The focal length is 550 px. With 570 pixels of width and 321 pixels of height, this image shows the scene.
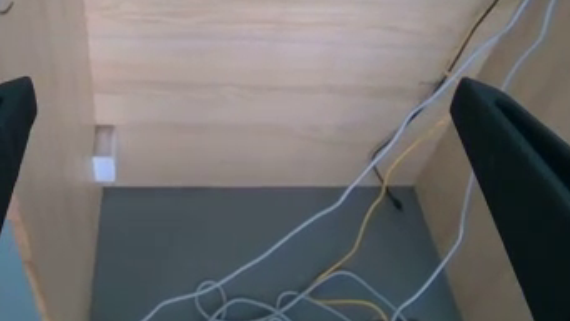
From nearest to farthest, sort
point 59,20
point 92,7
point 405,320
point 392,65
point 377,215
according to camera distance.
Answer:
point 59,20 < point 92,7 < point 392,65 < point 405,320 < point 377,215

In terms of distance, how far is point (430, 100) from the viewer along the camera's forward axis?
1.16 metres

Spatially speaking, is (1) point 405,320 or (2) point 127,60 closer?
(2) point 127,60

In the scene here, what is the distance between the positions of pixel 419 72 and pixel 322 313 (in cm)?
50.5

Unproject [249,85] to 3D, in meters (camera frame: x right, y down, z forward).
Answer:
(-0.067, -0.137, 1.056)

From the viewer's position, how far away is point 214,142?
1160 mm

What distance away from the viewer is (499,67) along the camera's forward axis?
1.07m

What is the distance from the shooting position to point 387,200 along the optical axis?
134.3 cm

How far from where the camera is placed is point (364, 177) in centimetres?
132.1

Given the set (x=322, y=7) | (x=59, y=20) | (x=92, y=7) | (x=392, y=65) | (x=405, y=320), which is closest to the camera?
(x=59, y=20)

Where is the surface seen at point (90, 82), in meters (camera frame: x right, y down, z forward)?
(-0.342, -0.135, 0.960)

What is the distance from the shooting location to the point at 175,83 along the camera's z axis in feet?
3.34

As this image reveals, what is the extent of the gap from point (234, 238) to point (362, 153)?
1.100ft

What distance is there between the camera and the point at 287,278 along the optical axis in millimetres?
1183

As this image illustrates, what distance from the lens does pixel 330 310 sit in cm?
116.5

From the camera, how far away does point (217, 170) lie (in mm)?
1232

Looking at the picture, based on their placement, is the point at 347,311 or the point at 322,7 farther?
the point at 347,311

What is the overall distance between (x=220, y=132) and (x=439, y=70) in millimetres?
435

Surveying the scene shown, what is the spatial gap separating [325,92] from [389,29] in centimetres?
17.2

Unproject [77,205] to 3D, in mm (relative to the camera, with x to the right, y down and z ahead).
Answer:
(-314, 72, 832)

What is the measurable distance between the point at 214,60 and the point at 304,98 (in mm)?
206

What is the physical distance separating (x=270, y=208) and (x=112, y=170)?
0.38 metres
